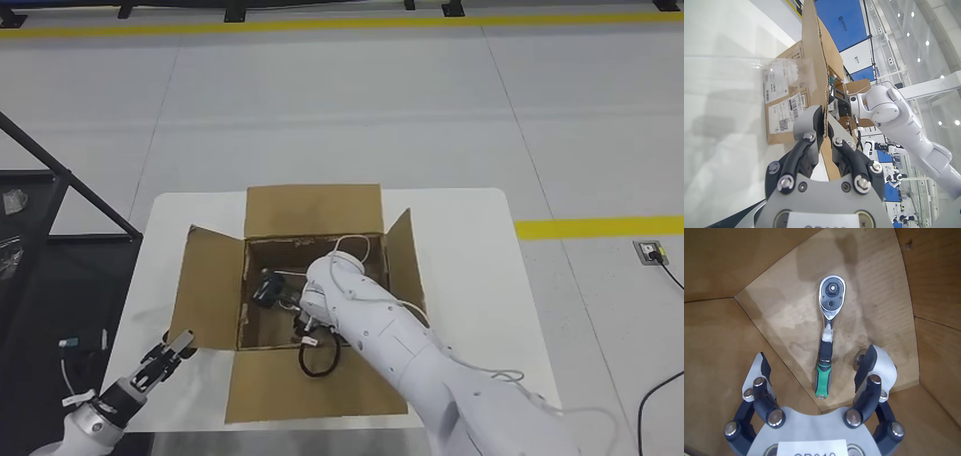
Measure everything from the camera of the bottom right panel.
Input: How far is the spot at pixel (745, 440) from where the picture was taken (centimeters)? Digits only.
Output: 6.0
Input: Camera-to-spot at pixel (747, 443) range (centimeters)? Digits only.
Output: 6.0
Input: What distance separates the spot at pixel (747, 443) from the spot at pixel (745, 440) (centimeters)? Digits only.
Output: 0.2
